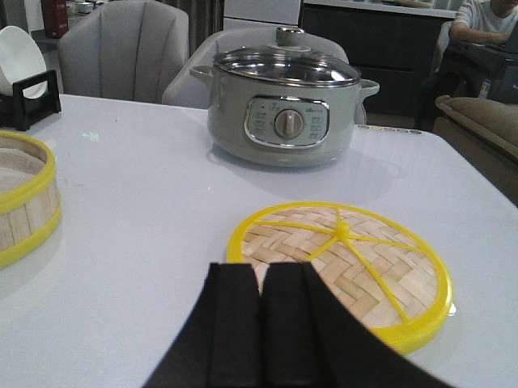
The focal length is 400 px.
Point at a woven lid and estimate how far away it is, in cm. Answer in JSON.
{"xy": [380, 270], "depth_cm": 36.5}
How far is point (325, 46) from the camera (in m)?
0.99
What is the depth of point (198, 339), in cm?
8.0
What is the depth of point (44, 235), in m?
0.41
